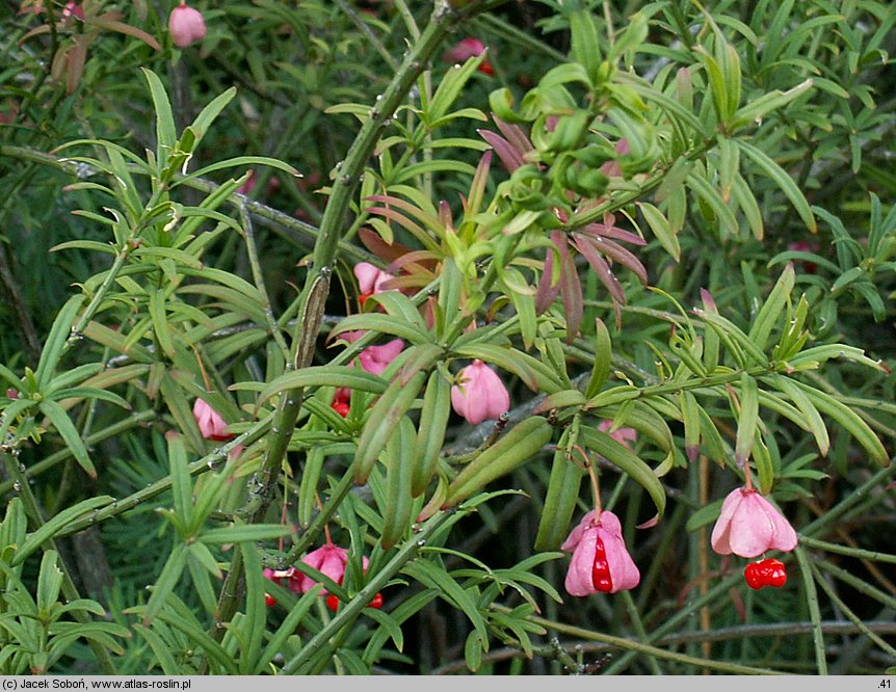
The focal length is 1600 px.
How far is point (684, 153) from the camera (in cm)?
25.0
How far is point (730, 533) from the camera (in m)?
0.280
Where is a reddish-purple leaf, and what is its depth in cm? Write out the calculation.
Pixel: (572, 296)
Edge pixels: (568, 253), (572, 342)
Size in pixels = sqrt((572 - 568)^2 + (342 - 253)^2) = 89 px
True size ≈ 1.4 cm
Distance = focal length * true size / size in pixels = 1600 * 1.4 / 89 = 25.2 cm
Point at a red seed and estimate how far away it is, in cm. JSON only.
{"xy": [601, 569], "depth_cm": 27.0}
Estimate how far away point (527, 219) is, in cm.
22.3
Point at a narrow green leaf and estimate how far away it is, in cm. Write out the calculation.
Pixel: (317, 379)
Edge pixels: (228, 388), (379, 377)
Size in pixels = sqrt((379 - 228)^2 + (388 - 377)^2) = 151 px
True size ≈ 2.3 cm
Distance = focal length * true size / size in pixels = 1600 * 2.3 / 151 = 24.4 cm
